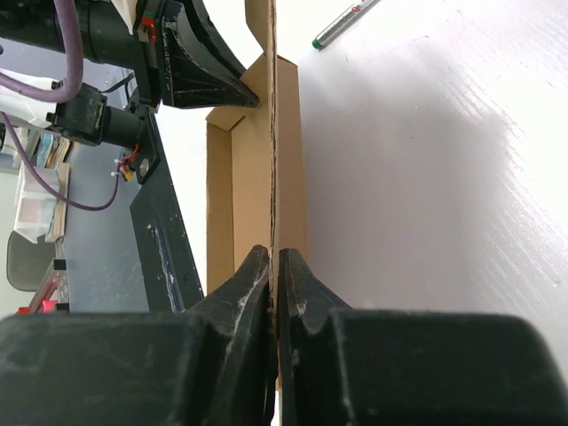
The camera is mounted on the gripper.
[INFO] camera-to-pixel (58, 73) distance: 30.6 inches
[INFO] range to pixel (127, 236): 24.4 inches
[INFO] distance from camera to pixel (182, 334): 1.3 inches
